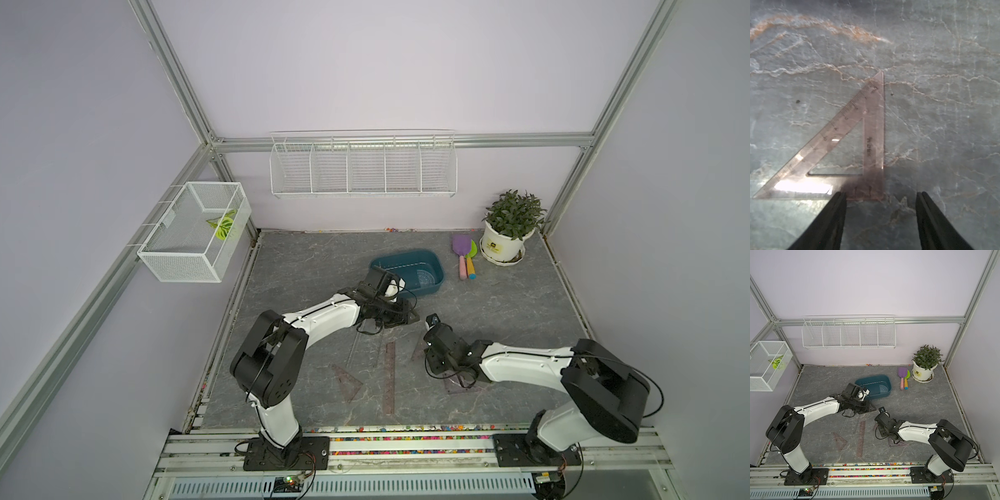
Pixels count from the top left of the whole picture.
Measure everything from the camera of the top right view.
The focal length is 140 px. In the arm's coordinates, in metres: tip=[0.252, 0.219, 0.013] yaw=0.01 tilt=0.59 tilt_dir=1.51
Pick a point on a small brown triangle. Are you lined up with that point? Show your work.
Small brown triangle: at (875, 133)
Spot straight below the gripper: (879, 198)
Offset right in the image ≈ -0.004 m
Offset up in the image ≈ 0.043 m
Image right, in the arm's axes = (cos(yaw), sin(yaw)) = (cos(0.01), sin(0.01)) = (1.000, 0.010)
Image up, in the arm's axes = (-sin(yaw), cos(yaw)) = (-0.010, 1.000)
Move = offset right * image right + offset up * image up = -0.004 * (1.000, 0.010) + 0.043 * (-0.010, 1.000) = (-0.004, 0.043) m
Target = tip + move = (0.252, 0.219) + (-0.004, 0.043) = (0.248, 0.262) m
Length of the move = sqrt((-0.004)^2 + 0.043^2) = 0.043 m
Lined up (within 0.02 m)? 0.043 >= 0.02, so no
